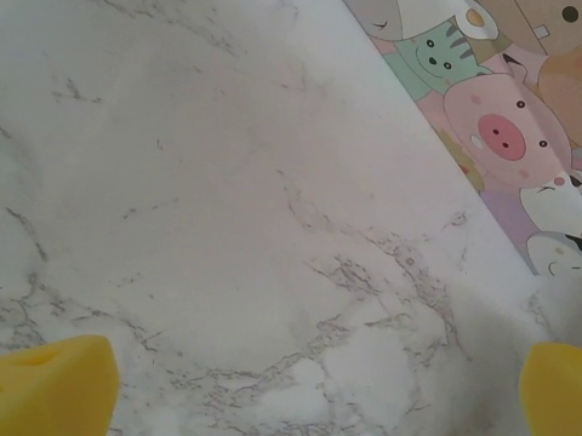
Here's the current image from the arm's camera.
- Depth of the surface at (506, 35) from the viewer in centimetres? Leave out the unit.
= 19
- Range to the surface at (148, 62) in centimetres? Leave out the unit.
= 18
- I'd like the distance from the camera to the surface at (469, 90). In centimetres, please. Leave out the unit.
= 22
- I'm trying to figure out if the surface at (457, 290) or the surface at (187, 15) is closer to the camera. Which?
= surface at (187, 15)
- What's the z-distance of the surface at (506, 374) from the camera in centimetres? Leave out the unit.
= 27
